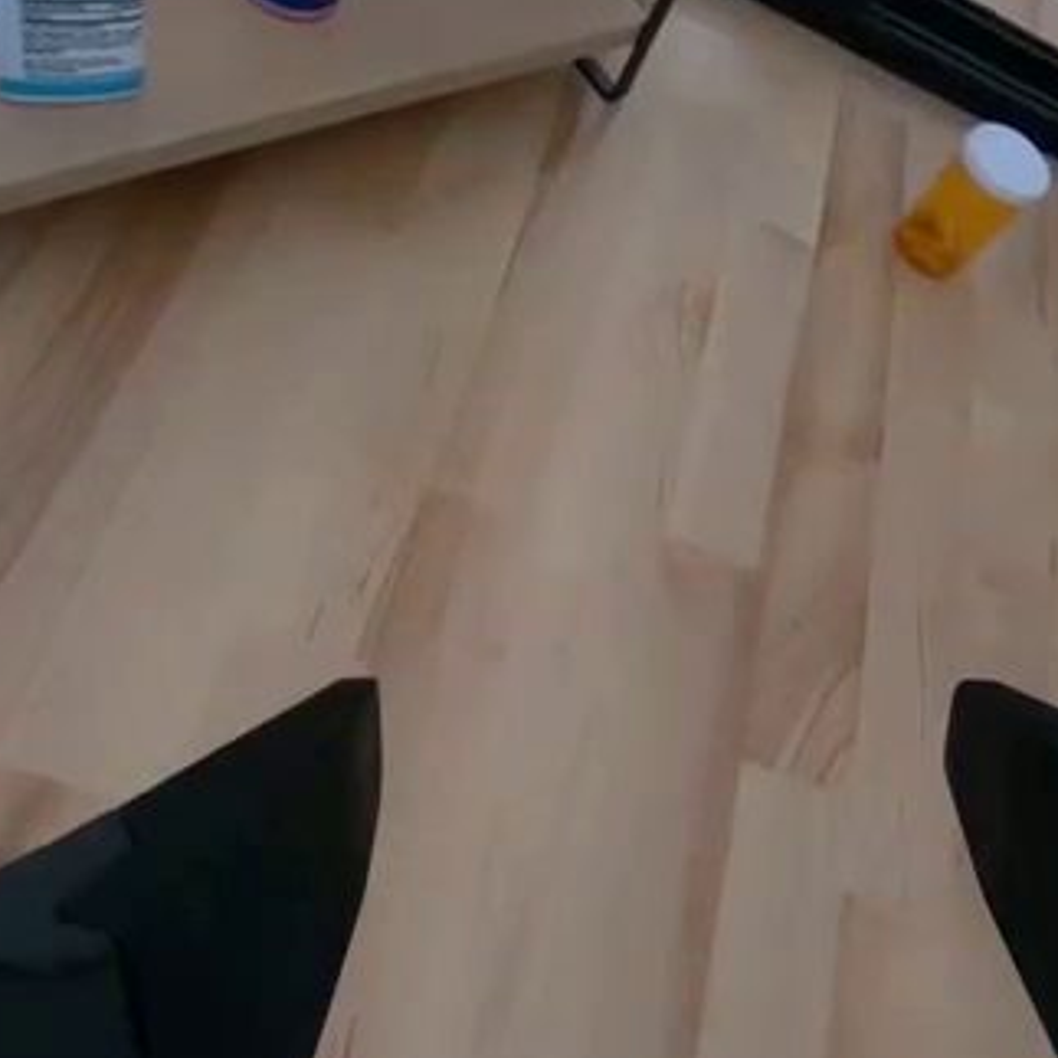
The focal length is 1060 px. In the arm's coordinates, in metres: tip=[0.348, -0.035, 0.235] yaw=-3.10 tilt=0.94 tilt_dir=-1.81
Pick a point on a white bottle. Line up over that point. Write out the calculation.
White bottle: at (70, 21)
Spot straight below the gripper: (325, 1024)
Error right in the image ≈ -0.124 m
Error up in the image ≈ 0.264 m
Image right, in the arm's axes = (cos(yaw), sin(yaw)) = (cos(-3.10), sin(-3.10)) = (-0.999, -0.042)
Image up, in the arm's axes = (-sin(yaw), cos(yaw)) = (0.042, -0.999)
Move = error right · image right + error up · image up = -0.124 · (-0.999, -0.042) + 0.264 · (0.042, -0.999) = (0.135, -0.259) m
New position = tip + move = (0.348, -0.035) + (0.135, -0.259) = (0.483, -0.294) m
Distance to move = √(0.135² + (-0.259)²) = 0.292 m
Lined up to begin with (within 0.02 m)? 0.292 ≥ 0.02, so no
